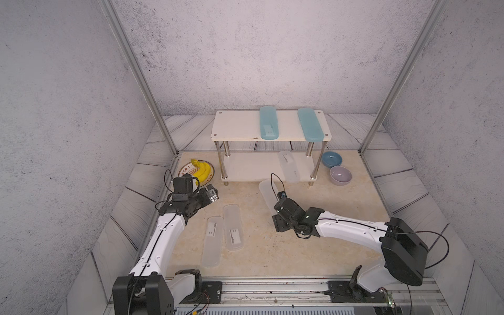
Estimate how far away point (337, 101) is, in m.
1.026
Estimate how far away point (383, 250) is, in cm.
43.5
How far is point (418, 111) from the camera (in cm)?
83.7
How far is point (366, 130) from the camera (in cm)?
116.5
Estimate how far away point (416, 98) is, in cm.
85.1
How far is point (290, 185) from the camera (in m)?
1.073
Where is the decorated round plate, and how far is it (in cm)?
(188, 168), 114.5 cm
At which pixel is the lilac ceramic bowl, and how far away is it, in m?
(339, 175), 1.081 m
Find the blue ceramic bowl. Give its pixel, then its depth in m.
(330, 159), 1.169 m
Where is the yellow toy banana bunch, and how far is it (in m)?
(202, 171), 1.065 m
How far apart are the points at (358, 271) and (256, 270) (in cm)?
37.8
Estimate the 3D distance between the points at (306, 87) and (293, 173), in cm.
43.1
